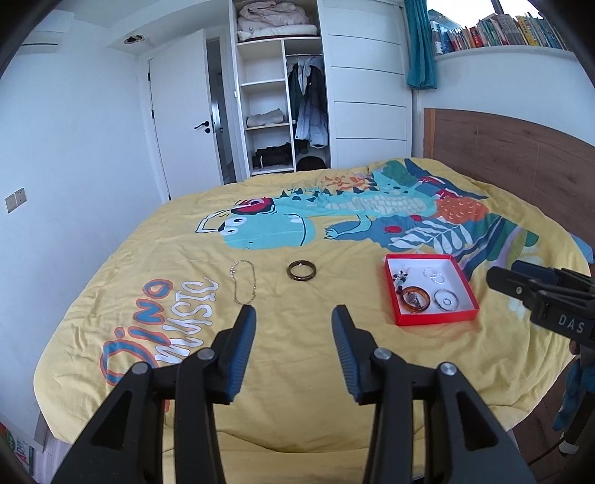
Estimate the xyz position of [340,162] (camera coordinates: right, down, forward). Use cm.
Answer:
(36.7, -70.4, 169.1)

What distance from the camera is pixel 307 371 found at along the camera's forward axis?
1.165 ft

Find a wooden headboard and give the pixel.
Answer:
[521,156]

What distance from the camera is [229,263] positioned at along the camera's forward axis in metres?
0.654

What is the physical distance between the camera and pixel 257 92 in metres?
1.745

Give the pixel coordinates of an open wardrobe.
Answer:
(283, 104)

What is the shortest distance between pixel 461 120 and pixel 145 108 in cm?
282.5

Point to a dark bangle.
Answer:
[302, 270]

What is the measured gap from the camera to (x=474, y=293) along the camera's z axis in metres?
0.434

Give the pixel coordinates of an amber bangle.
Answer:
[415,297]

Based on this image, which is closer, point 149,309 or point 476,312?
point 476,312

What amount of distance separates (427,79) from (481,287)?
1520mm

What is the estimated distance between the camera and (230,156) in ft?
6.452

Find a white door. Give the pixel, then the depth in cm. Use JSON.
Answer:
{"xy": [182, 119], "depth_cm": 170.6}

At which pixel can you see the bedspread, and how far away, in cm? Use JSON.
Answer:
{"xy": [298, 335], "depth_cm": 42.8}

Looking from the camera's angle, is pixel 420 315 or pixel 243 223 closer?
pixel 420 315

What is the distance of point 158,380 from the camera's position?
65mm

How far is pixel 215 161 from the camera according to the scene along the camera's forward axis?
6.084 ft

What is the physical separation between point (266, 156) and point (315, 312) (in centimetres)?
163.0

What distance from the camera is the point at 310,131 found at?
1591 millimetres

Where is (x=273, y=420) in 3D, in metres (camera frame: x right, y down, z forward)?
(-0.032, 0.256, 0.276)

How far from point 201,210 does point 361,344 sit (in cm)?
111.4
